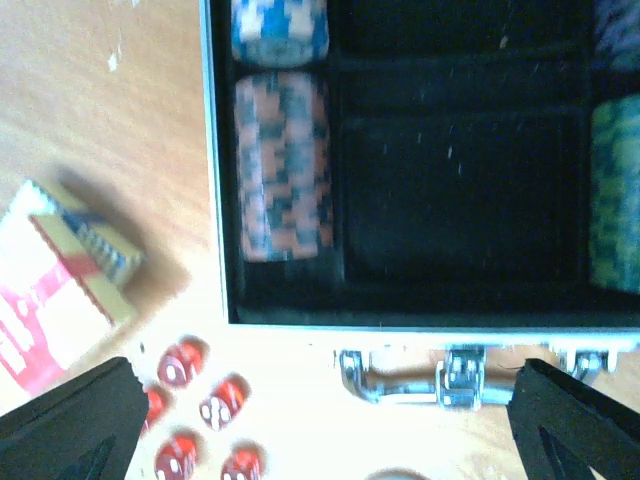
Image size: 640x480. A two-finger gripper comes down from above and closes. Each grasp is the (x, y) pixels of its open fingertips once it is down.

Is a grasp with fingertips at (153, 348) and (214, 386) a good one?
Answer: No

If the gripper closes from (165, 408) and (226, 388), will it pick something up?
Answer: No

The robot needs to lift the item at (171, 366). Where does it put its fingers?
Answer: [[176, 400], [190, 329]]

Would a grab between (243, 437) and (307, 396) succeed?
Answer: No

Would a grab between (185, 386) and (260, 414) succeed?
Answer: No

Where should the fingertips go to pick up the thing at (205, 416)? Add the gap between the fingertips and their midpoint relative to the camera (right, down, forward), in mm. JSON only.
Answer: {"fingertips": [[197, 420], [251, 382]], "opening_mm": 39, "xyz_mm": [-50, 84, 202]}

